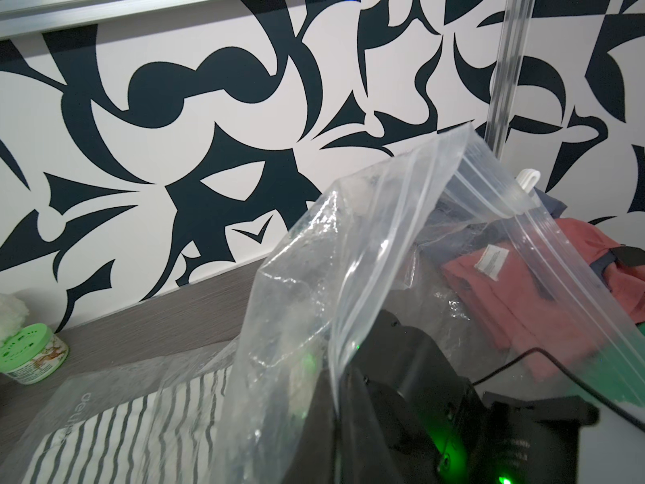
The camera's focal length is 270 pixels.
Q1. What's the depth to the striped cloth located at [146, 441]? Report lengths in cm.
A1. Somewhere near 31.9 centimetres.

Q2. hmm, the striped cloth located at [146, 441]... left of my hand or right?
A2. Should be left.

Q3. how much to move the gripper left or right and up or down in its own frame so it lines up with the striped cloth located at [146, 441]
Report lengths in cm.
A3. You'd move 22.1 centimetres left and 26.0 centimetres down.

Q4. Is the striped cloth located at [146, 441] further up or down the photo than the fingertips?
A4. The striped cloth located at [146, 441] is further down in the photo.

